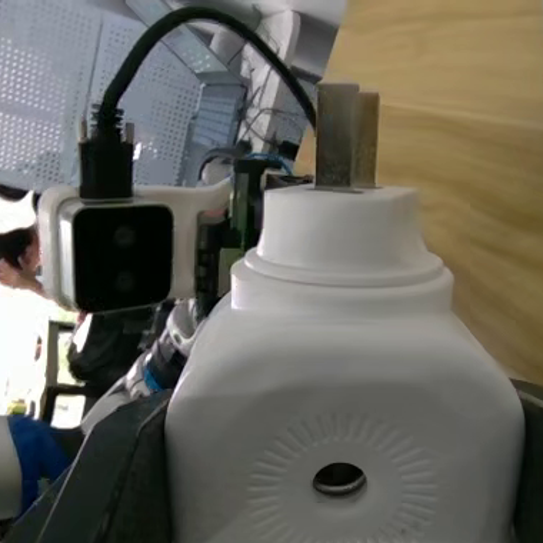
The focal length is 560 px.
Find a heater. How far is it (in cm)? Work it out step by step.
Pixel: (340, 472)
Endpoints: (190, 350), (500, 370)
Size in the image = sqrt((500 - 190)^2 + (370 - 350)^2) = 311 px
Physical size: about 4.7 cm
Depth = focal length * physical size / size in the image = 560 * 4.7 / 311 = 8.5 cm
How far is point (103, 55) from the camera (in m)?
1.173
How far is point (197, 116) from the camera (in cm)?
111.7
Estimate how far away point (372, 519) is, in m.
0.089
